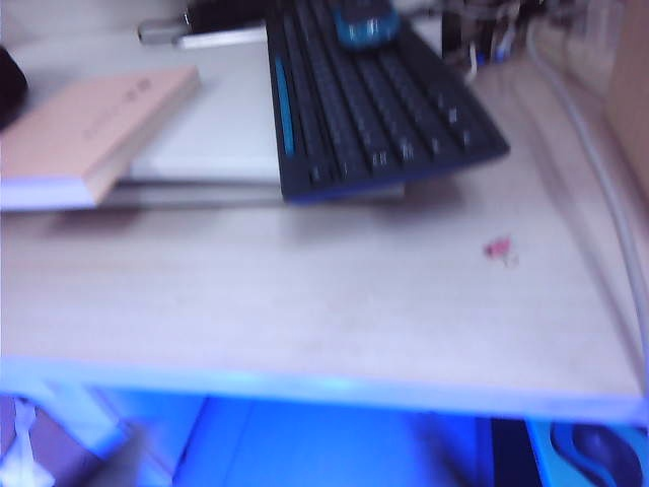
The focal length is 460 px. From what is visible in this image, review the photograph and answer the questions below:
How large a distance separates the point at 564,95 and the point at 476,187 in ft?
0.560

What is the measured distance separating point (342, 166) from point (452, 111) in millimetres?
90

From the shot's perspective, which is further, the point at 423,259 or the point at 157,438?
the point at 157,438

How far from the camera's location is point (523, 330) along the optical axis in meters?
0.267

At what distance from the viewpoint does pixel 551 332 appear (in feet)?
0.861

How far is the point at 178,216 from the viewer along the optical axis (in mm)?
420

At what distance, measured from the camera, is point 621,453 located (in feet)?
1.467

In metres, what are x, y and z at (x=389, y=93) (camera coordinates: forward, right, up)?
(0.353, 0.046, 0.113)

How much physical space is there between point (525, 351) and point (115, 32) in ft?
2.668

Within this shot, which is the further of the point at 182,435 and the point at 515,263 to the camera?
the point at 182,435

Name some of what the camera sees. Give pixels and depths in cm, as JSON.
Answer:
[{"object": "small pink scrap", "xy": [497, 249], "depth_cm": 31.9}, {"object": "book", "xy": [92, 122], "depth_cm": 42.2}]

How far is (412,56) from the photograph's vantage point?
394mm

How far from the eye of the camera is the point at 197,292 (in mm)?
339

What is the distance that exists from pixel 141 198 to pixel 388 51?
25.9 cm

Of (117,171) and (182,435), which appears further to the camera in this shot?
(182,435)

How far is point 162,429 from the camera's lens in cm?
93.1

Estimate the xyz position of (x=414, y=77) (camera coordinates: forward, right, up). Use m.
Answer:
(0.367, 0.067, 0.130)

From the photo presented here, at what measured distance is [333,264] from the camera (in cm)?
33.6
